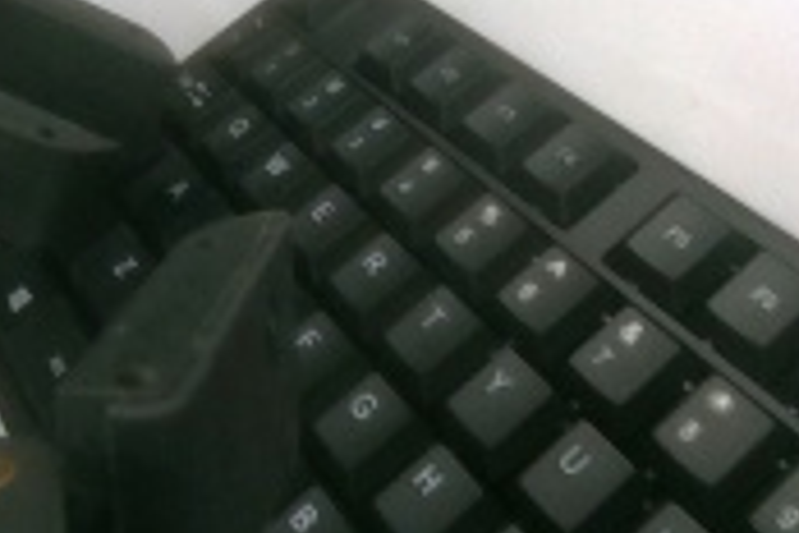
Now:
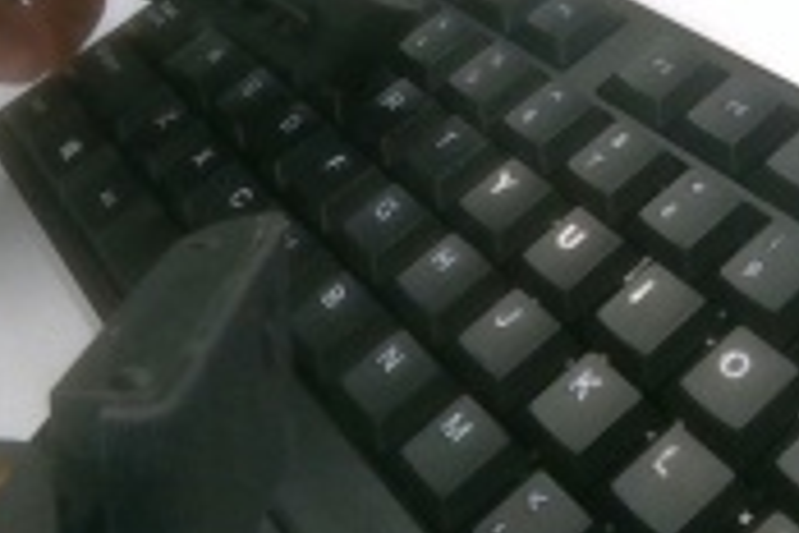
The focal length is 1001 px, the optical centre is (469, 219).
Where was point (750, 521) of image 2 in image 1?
out of view
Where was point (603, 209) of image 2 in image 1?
[612, 422]
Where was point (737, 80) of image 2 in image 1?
[765, 260]
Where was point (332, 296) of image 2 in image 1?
[302, 518]
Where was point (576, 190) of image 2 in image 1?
[580, 393]
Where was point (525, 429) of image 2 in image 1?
out of view
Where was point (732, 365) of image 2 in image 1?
out of view
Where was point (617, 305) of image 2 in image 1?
out of view
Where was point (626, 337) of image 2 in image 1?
out of view
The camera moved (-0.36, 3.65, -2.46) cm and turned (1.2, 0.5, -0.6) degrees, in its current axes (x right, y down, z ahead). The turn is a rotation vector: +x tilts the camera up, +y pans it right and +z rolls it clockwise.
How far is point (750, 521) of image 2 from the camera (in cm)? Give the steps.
In image 1: out of view, so can't triangulate
Depth ≈ 13.8 cm
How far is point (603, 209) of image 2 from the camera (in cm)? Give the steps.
In image 1: (612, 422)
Lens distortion: small
Without the rotation = (612, 422) rotated by (-1.2, -0.5, 0.6) degrees = (601, 445)
Disparity in y = 445 - 209 = 236 px
Pixels from centre = 445 - 219 = 226 px
Depth = (focal length × move down - pixels from centre × move ahead) / disparity = (1001 × 3.65 - 226 × (-2.46)) / 236 = (3653.65 - (-555.96)) / 236 = 4209.61 / 236 = 17.8 cm
